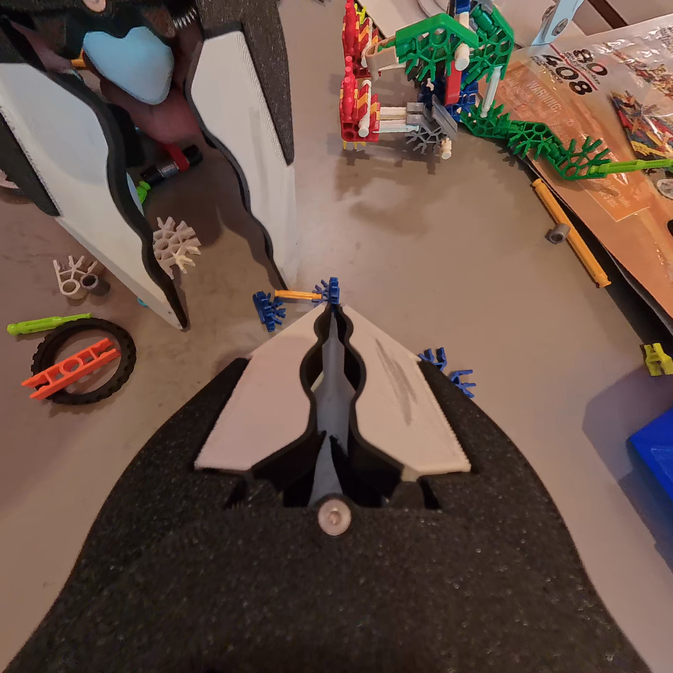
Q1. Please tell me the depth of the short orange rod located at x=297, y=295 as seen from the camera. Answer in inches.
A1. It's about 6.3 inches away.

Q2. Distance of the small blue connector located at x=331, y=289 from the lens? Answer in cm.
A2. Around 15.9 centimeters.

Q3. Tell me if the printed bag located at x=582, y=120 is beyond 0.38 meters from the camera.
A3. No

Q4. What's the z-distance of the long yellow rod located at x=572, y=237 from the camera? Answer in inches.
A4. Somewhere near 7.4 inches.

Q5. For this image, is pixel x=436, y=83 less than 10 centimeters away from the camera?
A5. No

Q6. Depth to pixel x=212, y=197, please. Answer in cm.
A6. About 18.0 centimeters.

